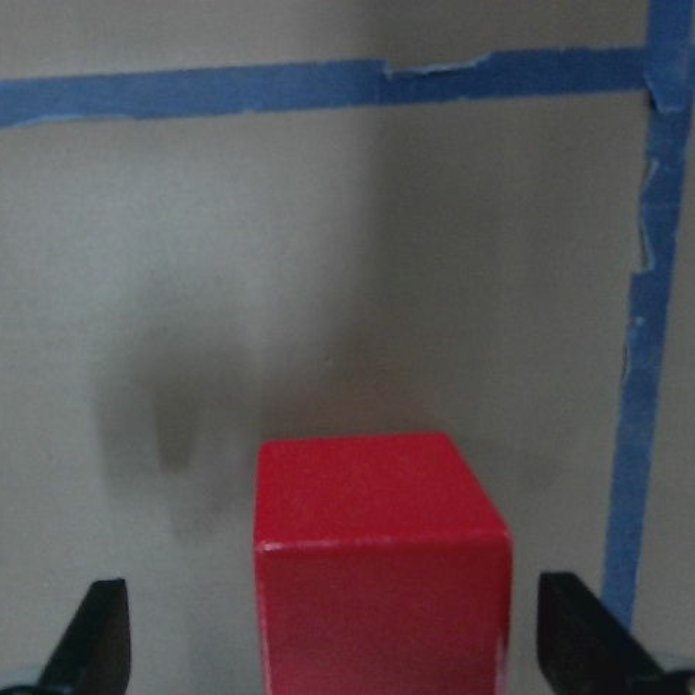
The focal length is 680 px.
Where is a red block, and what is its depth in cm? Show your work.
Position in the image: (382, 543)
Edge pixels: (255, 564), (510, 564)
Apparent size = 510 - 255 = 255 px
True size ≈ 4.9 cm
Depth = focal length · true size / apparent size = 680 · 4.9 / 255 = 13.1 cm
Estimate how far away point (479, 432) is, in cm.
18.3
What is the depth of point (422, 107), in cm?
15.7
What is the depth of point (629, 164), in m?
0.161
